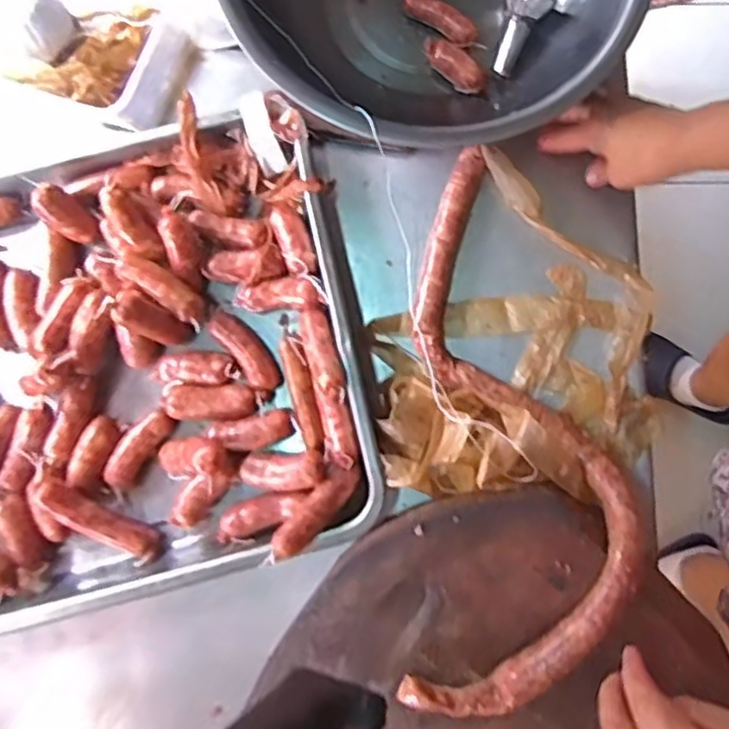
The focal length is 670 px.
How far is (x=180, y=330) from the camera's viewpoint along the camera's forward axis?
0.629m

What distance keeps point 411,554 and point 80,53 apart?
528mm

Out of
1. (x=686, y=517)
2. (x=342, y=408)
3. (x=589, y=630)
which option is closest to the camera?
(x=589, y=630)

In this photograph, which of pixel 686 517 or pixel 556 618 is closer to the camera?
pixel 556 618

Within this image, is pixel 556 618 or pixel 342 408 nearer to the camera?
pixel 556 618

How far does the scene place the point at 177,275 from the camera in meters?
0.623

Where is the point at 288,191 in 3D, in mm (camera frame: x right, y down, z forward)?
(-67, -164, 610)

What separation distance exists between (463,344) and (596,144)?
0.219 m

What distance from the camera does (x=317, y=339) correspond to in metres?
0.609

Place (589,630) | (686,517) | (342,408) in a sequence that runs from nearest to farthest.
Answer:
(589,630)
(342,408)
(686,517)

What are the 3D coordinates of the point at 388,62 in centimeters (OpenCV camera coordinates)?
(2.4, -30.1, 62.1)

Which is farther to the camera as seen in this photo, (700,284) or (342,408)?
(700,284)

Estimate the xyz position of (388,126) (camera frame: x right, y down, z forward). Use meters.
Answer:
(0.020, -0.192, 0.509)

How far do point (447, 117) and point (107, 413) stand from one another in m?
0.413

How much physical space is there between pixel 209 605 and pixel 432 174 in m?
0.422

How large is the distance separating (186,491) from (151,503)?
63 mm

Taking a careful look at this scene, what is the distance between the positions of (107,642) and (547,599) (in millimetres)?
380

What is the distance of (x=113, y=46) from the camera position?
0.629m

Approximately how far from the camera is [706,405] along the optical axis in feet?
3.802

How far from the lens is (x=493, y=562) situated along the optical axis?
0.529m

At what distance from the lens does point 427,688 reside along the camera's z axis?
522mm

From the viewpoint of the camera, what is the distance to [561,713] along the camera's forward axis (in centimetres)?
52.1

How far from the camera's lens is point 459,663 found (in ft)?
1.751
